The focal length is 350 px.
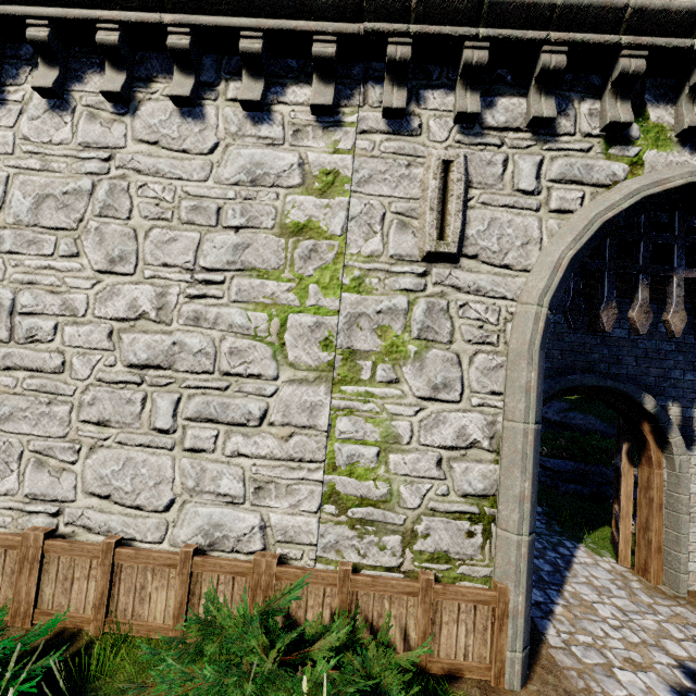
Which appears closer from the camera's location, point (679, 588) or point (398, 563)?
point (398, 563)

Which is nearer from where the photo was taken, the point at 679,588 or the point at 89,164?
the point at 89,164

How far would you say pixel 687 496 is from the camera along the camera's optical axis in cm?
656

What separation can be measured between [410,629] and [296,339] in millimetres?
3888

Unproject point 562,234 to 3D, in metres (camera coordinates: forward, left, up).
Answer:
(4.57, -2.82, 1.49)

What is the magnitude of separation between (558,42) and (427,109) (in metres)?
1.74

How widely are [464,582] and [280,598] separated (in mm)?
2387

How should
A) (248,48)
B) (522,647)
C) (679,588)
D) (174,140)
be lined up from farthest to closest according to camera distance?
(679,588)
(174,140)
(248,48)
(522,647)

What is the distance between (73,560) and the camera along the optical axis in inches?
176

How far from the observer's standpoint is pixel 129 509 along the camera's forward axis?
4672 mm

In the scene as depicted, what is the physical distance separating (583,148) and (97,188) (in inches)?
270

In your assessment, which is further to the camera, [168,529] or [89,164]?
[89,164]

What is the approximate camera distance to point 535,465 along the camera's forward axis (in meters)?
4.35

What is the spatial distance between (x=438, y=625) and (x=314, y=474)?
7.72ft

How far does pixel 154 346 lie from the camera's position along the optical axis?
15.8 feet

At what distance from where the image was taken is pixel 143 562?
4.41m

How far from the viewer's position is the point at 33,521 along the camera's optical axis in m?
4.70

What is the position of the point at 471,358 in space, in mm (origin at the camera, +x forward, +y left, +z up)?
(4633, -1643, -138)

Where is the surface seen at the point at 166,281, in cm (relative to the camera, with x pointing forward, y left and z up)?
(488, 254, 94)

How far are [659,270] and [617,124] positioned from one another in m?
2.20

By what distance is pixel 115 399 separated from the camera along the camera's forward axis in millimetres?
4785

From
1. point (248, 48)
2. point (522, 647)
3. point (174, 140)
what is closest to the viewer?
point (522, 647)

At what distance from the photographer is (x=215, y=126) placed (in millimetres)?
5020
